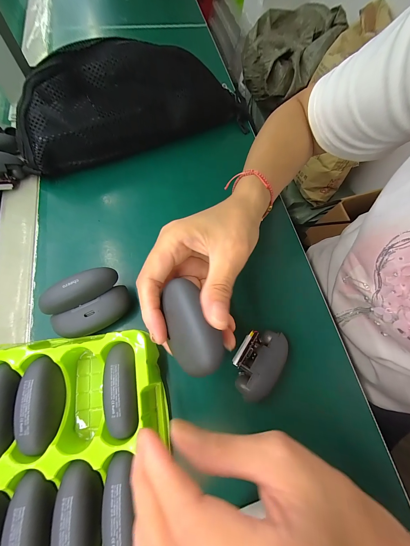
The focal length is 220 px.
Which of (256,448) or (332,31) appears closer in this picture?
(256,448)

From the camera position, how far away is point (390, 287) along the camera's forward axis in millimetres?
231

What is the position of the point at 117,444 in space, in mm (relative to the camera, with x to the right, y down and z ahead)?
(-63, 123, 156)

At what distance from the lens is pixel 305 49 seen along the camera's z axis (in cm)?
84.6

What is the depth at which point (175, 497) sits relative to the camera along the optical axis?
3.73 inches

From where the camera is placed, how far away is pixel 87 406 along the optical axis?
0.600 feet

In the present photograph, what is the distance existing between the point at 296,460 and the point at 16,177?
0.378 metres

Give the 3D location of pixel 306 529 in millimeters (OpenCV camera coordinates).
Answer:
(42, 106, 90)

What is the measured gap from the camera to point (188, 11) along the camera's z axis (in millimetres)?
616

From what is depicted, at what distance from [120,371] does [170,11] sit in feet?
3.103

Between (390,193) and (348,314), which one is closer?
(390,193)

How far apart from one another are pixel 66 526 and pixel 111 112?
36.2cm

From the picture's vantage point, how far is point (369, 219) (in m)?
0.238

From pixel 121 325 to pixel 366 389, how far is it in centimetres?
39.2

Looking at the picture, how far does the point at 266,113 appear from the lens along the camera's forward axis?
3.199ft

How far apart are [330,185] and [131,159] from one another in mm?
894

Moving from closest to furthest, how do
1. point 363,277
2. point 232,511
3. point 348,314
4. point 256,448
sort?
1. point 232,511
2. point 256,448
3. point 363,277
4. point 348,314

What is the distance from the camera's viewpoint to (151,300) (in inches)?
5.80

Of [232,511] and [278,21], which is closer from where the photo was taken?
[232,511]

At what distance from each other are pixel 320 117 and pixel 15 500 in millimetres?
425

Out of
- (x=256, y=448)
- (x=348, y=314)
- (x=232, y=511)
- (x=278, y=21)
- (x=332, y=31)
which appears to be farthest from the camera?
(x=278, y=21)

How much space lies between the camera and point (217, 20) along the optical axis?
49.97 inches

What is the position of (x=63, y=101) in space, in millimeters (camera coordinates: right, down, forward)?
(-151, -183, 232)
